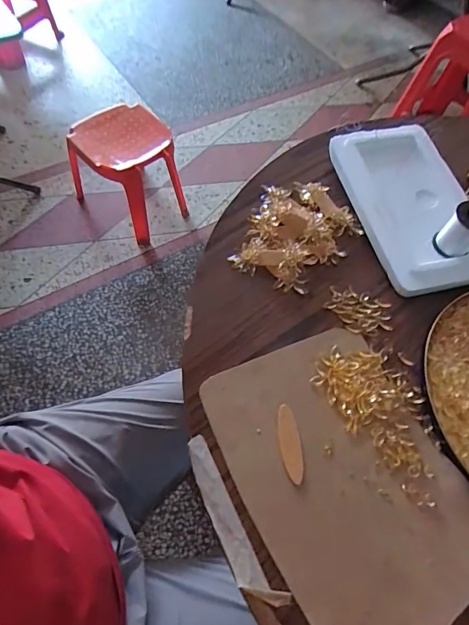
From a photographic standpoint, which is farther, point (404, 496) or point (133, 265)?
point (133, 265)

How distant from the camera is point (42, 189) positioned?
4.936 feet

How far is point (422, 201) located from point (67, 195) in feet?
4.342

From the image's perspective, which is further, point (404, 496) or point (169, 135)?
point (169, 135)

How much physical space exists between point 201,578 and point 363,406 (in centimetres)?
29.9

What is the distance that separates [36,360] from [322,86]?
1718mm

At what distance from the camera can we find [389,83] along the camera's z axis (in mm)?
1946

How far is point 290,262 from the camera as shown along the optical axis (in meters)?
0.478

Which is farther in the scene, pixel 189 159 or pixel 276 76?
pixel 276 76

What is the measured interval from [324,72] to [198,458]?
211.9 centimetres

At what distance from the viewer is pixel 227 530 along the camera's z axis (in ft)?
1.145

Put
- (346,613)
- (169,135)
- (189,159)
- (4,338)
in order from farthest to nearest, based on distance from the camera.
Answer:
(189,159) → (169,135) → (4,338) → (346,613)

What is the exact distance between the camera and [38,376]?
116.4 centimetres

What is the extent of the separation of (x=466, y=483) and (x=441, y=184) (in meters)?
0.367

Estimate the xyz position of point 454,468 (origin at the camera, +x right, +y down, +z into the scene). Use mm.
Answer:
(207, 147, 388)

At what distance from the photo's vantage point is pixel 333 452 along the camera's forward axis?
1.272ft

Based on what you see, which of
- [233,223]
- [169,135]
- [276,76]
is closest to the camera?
[233,223]

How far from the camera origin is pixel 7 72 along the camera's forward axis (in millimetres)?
2032

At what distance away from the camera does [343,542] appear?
35.1 centimetres

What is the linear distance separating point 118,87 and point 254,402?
2.078 meters

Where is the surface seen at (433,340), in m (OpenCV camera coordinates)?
(0.220, 0.031, 0.454)

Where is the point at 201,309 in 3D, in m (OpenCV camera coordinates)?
(-0.036, -0.003, 0.458)

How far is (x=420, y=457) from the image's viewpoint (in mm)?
390
